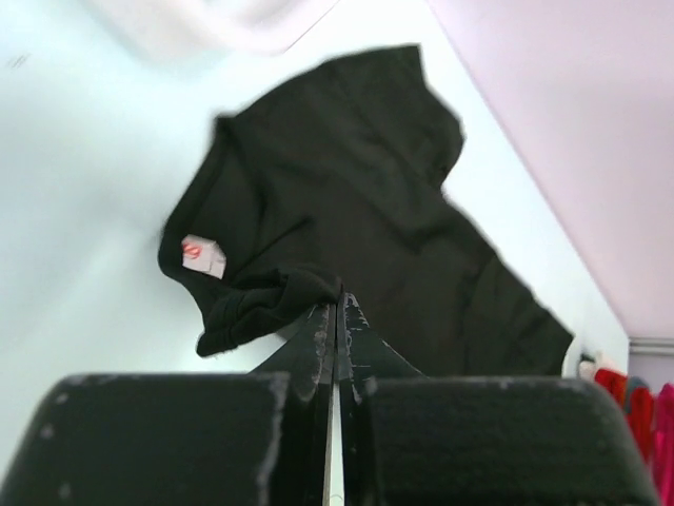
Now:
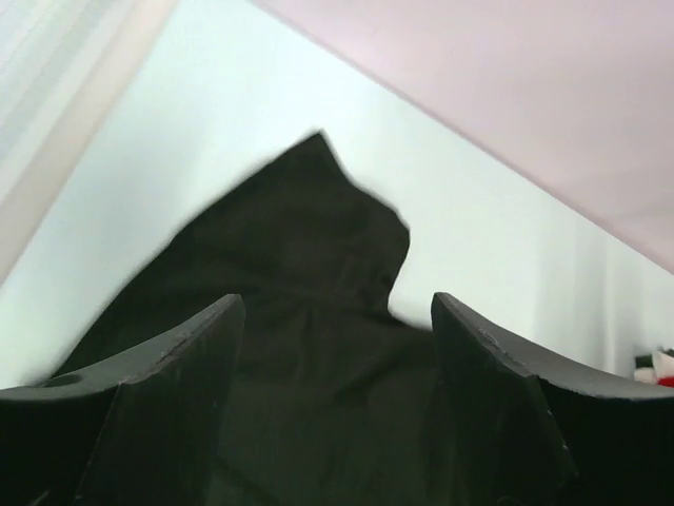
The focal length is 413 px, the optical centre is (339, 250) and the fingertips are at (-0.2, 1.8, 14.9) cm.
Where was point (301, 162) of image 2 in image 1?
[403, 59]
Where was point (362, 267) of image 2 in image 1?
[432, 152]
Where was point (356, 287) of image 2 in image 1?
[425, 164]
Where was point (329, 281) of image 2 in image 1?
[410, 151]
